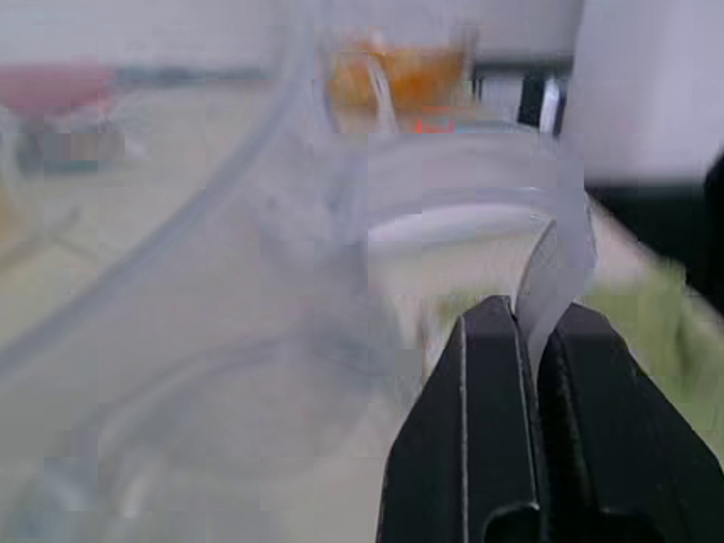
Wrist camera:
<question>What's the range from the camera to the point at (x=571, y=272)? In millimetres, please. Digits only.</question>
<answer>85</answer>
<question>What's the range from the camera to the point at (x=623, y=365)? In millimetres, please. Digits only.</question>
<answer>70</answer>
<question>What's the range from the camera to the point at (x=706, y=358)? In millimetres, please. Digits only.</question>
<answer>296</answer>
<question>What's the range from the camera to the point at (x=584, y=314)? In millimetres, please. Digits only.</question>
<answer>78</answer>
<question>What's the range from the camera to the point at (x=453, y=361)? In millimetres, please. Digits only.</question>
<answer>75</answer>
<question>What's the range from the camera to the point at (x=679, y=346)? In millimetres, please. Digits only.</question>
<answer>301</answer>
